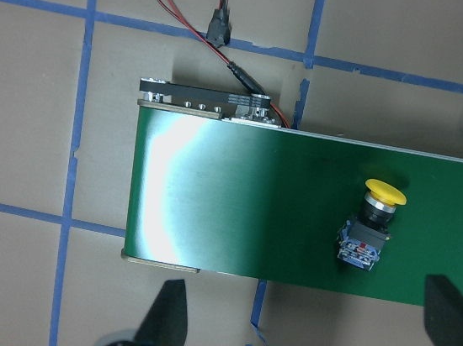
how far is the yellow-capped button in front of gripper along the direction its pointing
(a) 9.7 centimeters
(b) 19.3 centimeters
(b)
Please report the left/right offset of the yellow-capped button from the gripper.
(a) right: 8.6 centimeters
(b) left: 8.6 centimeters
(a)
